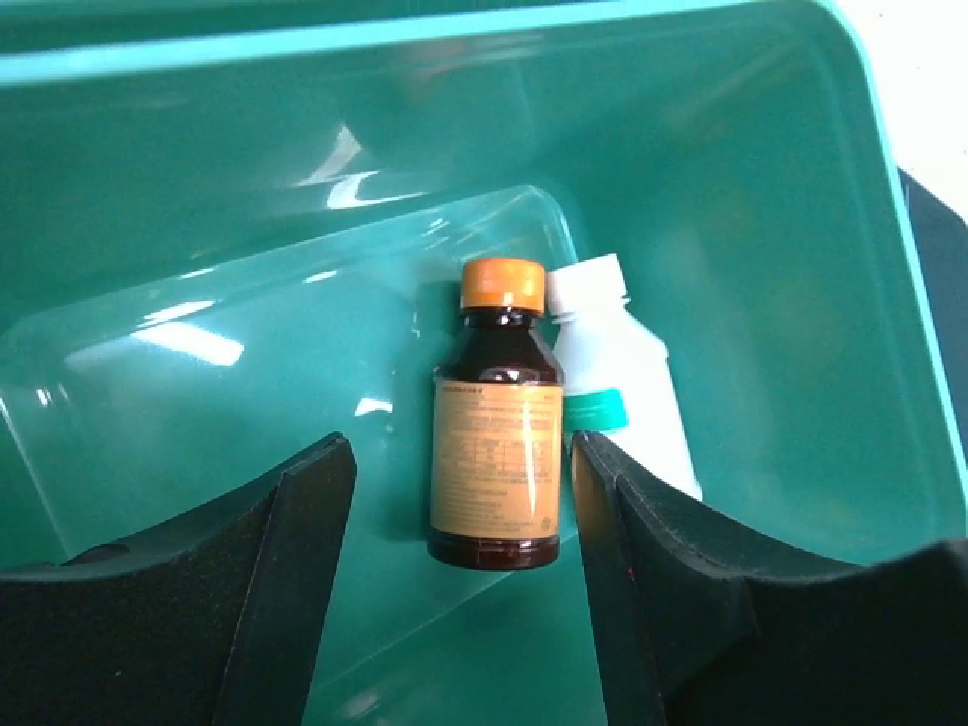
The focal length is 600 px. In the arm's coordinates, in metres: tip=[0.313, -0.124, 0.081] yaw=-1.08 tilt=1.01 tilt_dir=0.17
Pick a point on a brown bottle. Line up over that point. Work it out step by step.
Brown bottle: pixel (495, 480)
Spot straight below the gripper: (381, 434)
Gap right in the image ≈ 0.024 m
Gap up in the image ≈ -0.013 m
Image right, in the arm's axes = (cos(yaw), sin(yaw)) = (cos(-1.08), sin(-1.08)) = (0.471, -0.882)
Image up, in the arm's axes = (-sin(yaw), cos(yaw)) = (0.882, 0.471)
Move = gap right × image right + gap up × image up = 0.024 × (0.471, -0.882) + (-0.013) × (0.882, 0.471) = (0.000, -0.027) m
Goal = tip + move = (0.313, -0.124) + (0.000, -0.027) = (0.313, -0.151) m
Distance to move = √(0.000² + (-0.027)²) = 0.027 m
Lined up already (within 0.02 m)? 0.027 ≥ 0.02, so no
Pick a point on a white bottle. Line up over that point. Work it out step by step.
White bottle: pixel (620, 394)
Spot straight below the gripper: (381, 434)
Gap right in the image ≈ 0.071 m
Gap up in the image ≈ 0.014 m
Image right, in the arm's axes = (cos(yaw), sin(yaw)) = (cos(-1.08), sin(-1.08)) = (0.471, -0.882)
Image up, in the arm's axes = (-sin(yaw), cos(yaw)) = (0.882, 0.471)
Move = gap right × image right + gap up × image up = 0.071 × (0.471, -0.882) + 0.014 × (0.882, 0.471) = (0.046, -0.056) m
Goal = tip + move = (0.313, -0.124) + (0.046, -0.056) = (0.359, -0.180) m
Distance to move = √(0.046² + (-0.056)²) = 0.072 m
Lined up already (within 0.02 m)? 0.072 ≥ 0.02, so no
